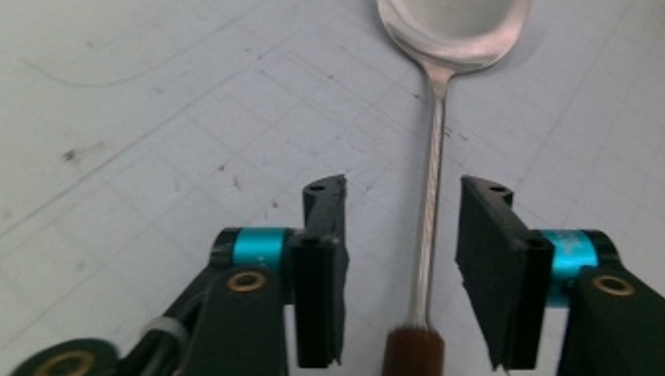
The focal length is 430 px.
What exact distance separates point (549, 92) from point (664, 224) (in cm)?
8.1

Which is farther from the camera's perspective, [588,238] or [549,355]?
[549,355]

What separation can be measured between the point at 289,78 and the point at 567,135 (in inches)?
5.21

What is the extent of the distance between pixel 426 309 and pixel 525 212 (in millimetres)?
62

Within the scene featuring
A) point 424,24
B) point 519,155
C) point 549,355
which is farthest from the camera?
point 424,24

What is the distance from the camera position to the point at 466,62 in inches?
8.32

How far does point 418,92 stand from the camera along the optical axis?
199mm

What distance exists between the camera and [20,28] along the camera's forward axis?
19.2 cm

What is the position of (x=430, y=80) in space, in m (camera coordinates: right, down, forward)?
(0.048, -0.052, 0.205)

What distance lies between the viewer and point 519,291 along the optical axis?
0.07m

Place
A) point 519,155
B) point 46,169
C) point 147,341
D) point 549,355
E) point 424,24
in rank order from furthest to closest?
point 424,24
point 519,155
point 46,169
point 549,355
point 147,341

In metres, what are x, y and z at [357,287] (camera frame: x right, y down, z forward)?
(0.009, 0.034, 0.147)

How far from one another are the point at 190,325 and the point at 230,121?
0.12 meters

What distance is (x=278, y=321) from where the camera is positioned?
0.202 ft

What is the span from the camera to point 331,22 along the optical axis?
218mm

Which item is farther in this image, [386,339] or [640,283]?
[386,339]

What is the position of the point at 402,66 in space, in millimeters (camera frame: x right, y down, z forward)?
(34, -59, 207)

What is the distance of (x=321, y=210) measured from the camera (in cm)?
8.6

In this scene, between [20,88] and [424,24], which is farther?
[424,24]

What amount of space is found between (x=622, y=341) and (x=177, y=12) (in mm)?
216

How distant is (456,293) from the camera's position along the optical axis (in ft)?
0.49

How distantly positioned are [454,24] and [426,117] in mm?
65

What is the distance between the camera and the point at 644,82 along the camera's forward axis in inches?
8.86
